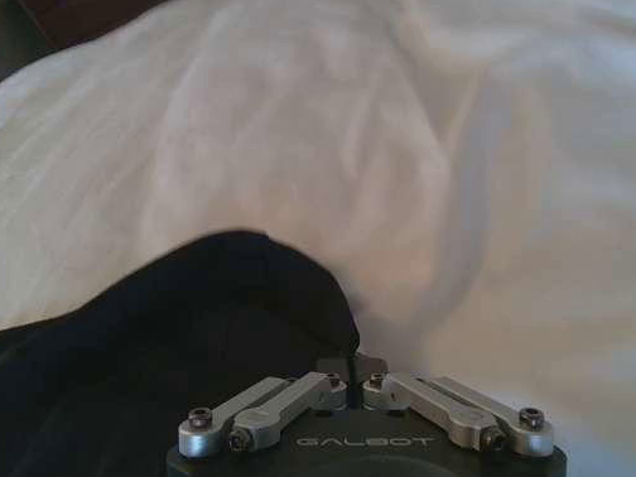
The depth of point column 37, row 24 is 261cm.
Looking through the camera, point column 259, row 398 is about 14cm away.
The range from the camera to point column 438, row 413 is 13cm.
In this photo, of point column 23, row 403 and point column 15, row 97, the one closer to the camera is point column 23, row 403.
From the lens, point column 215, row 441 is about 12cm away.
